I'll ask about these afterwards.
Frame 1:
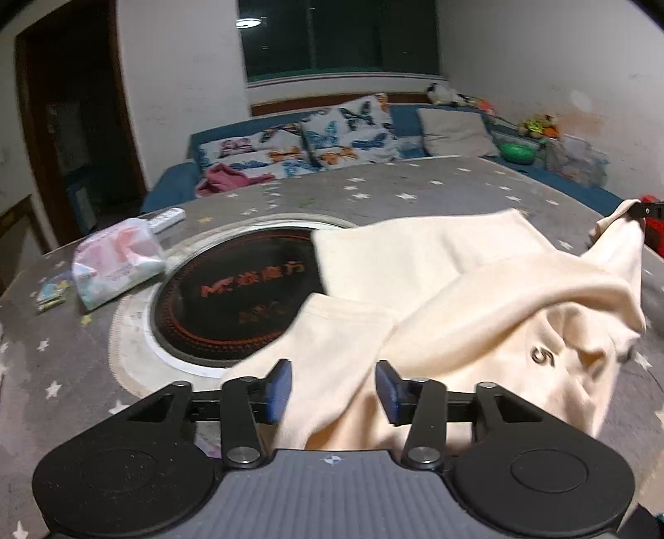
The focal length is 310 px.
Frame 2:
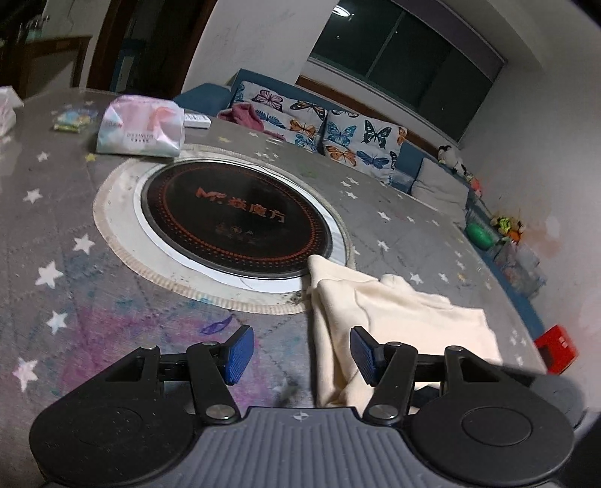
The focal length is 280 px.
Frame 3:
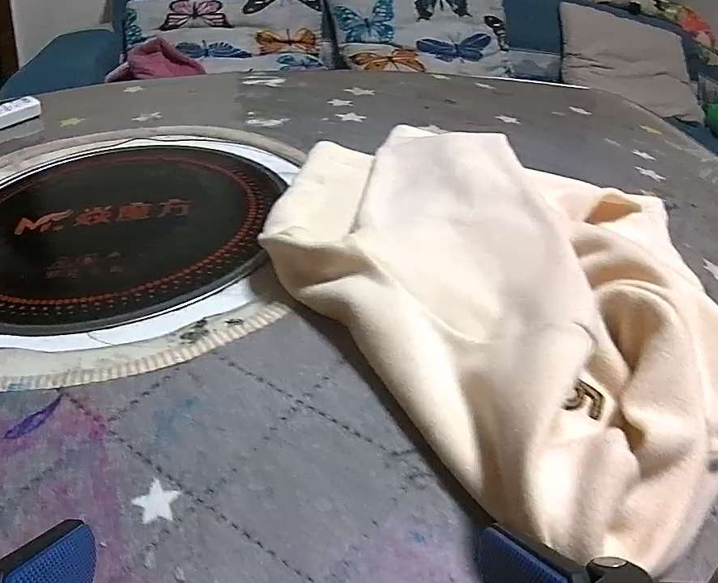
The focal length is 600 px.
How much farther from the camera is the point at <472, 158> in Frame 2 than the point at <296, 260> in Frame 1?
2151 millimetres

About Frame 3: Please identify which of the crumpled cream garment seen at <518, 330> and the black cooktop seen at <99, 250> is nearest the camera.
the crumpled cream garment

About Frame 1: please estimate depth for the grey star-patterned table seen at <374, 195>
462 millimetres

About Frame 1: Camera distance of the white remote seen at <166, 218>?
443 millimetres

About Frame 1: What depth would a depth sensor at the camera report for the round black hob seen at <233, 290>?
297 millimetres

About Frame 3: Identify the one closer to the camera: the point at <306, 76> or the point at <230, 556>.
the point at <230, 556>

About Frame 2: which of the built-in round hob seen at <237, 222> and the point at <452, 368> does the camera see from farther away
the built-in round hob seen at <237, 222>

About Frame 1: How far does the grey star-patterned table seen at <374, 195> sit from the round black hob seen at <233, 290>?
276 millimetres

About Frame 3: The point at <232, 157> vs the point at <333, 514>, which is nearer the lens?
the point at <333, 514>

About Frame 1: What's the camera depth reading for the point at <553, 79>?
1393 millimetres

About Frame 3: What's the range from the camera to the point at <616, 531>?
161 millimetres

